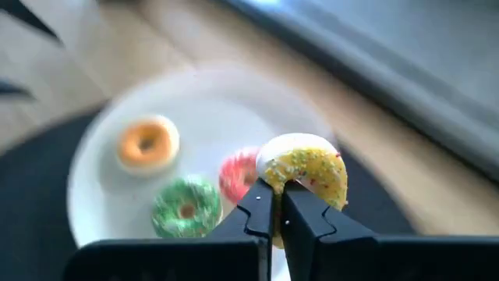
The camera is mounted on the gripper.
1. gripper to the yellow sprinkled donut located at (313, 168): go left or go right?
Right
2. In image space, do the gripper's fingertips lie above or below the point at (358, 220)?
Above
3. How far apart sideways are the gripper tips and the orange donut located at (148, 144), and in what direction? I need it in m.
0.095 metres to the left
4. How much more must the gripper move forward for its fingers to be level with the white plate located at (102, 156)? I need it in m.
0.089 metres
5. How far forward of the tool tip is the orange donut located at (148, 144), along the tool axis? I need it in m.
0.094 metres
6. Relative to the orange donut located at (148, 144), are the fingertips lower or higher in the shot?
Lower
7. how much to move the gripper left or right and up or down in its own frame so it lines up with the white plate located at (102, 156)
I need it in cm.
13.1 centimetres to the left / 2.6 centimetres down
